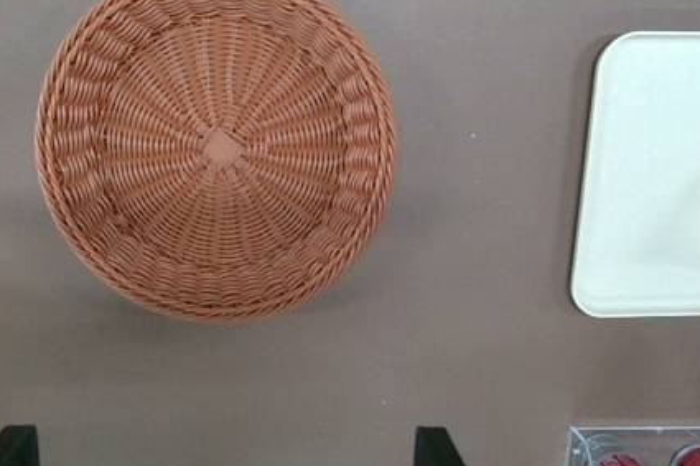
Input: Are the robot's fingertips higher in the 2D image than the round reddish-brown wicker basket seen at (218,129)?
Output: no
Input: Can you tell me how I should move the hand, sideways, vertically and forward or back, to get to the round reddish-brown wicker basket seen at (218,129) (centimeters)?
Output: left by 3.9, up by 7.5, forward by 41.3
